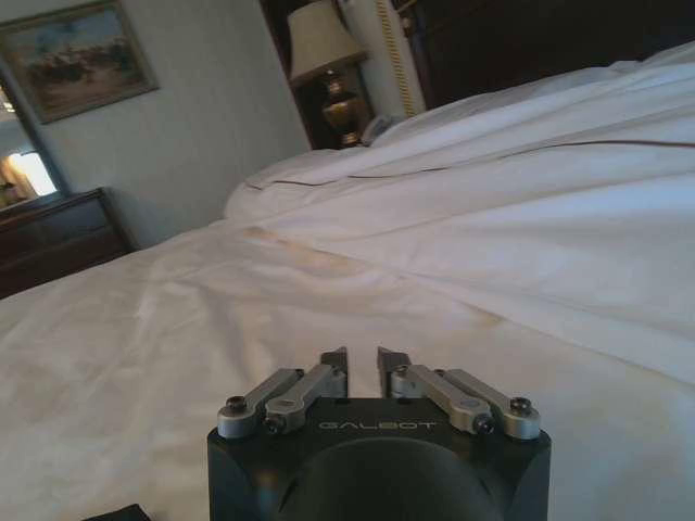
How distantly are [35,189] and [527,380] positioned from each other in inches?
126.37

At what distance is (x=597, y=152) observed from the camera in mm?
342

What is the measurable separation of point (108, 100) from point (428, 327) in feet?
10.128

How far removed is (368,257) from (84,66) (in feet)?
9.841

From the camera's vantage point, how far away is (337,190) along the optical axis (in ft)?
2.079

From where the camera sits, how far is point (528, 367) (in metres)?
0.281

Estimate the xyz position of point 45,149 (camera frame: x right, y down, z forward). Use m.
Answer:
(-1.869, -0.723, 2.660)

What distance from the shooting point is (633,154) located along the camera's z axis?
32.2 centimetres

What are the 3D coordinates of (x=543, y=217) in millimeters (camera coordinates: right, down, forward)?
(153, -35, 321)

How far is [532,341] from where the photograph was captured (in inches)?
12.03

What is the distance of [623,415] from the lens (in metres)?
0.224

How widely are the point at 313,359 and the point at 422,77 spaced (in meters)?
1.684

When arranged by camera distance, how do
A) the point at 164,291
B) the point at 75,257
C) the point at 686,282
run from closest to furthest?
1. the point at 686,282
2. the point at 164,291
3. the point at 75,257

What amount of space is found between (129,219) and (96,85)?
88.2 centimetres

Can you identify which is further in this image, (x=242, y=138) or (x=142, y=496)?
(x=242, y=138)

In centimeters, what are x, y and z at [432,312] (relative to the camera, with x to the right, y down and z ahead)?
(8.6, 4.6, 40.1)

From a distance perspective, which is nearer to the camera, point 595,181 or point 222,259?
point 595,181

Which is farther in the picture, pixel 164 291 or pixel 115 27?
pixel 115 27

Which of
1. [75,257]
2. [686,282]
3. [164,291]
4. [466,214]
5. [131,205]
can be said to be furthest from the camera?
[131,205]

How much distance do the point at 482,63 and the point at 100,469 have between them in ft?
5.313

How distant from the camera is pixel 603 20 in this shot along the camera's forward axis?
3.615 feet

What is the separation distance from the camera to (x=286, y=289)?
0.567 meters

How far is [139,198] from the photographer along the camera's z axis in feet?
9.637
